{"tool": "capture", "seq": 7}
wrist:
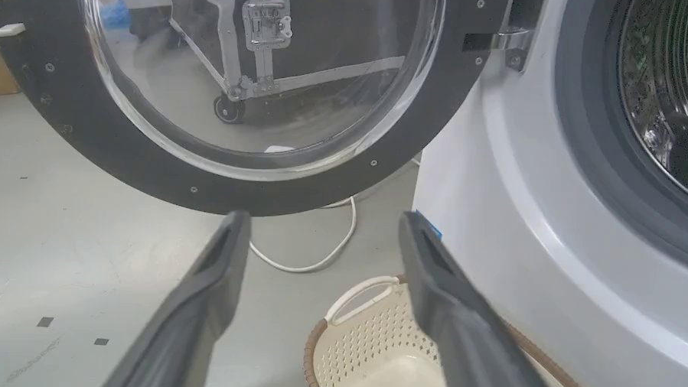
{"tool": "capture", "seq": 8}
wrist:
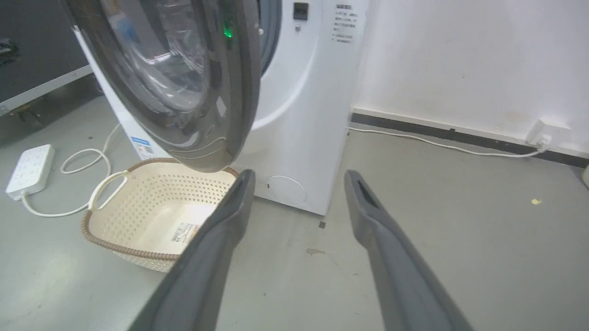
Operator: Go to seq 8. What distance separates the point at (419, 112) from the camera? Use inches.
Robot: Approximately 33.7 inches
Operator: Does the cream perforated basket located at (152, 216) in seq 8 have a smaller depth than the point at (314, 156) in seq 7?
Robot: No
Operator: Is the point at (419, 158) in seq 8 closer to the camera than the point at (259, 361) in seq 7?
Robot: No
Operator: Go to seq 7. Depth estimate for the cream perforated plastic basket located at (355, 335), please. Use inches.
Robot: Approximately 19.7 inches
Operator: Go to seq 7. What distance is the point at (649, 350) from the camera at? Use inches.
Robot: Approximately 13.7 inches
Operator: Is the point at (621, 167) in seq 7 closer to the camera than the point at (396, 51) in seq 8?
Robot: Yes
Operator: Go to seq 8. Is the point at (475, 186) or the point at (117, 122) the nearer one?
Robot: The point at (475, 186)
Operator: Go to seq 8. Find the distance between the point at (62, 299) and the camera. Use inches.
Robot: Approximately 18.0 inches
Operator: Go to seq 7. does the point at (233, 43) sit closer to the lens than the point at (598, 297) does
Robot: Yes
